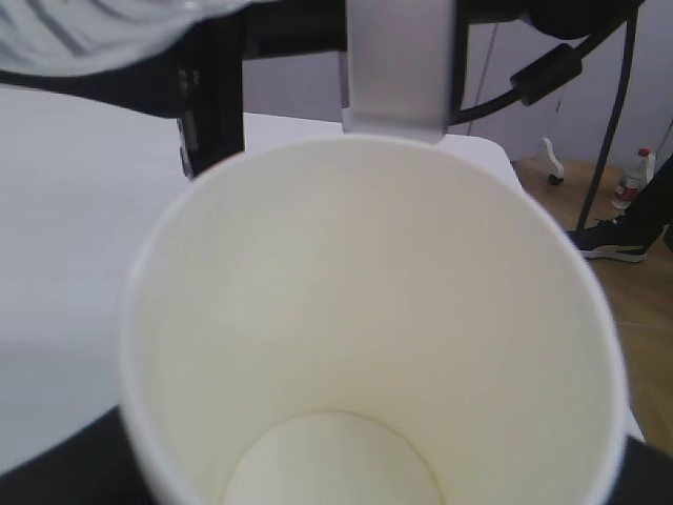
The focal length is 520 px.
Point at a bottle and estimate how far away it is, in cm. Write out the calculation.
Position in the image: (634, 179)
Edges: (617, 208), (652, 154)
Apparent span = √((652 − 617)² + (208 − 154)²) = 64 px
True span ≈ 25.8 cm
Distance = focal length × true span / apparent span = 520 × 25.8 / 64 = 209.6 cm
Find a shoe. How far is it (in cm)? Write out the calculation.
Position in the image: (604, 241)
Edges: (606, 257), (609, 220)
Apparent span = √((609 − 606)² + (257 − 220)²) = 37 px
True span ≈ 13.5 cm
Distance = focal length × true span / apparent span = 520 × 13.5 / 37 = 189.7 cm
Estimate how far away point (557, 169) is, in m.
2.29
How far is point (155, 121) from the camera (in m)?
0.51
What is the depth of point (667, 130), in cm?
225.5
